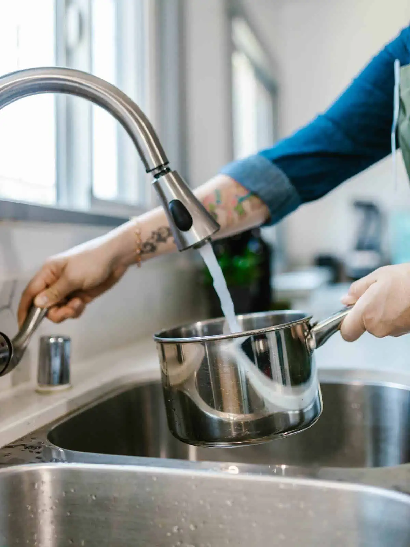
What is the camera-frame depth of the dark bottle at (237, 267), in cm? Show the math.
Edges: (239, 234), (238, 314)
Real span across the line of sight ≈ 21.3 cm
Span in pixels = sqrt((239 - 238)^2 + (314 - 234)^2) = 80 px
Focal length ≈ 530 px
Depth = focal length * real span / span in pixels = 530 * 21.3 / 80 = 141.1 cm
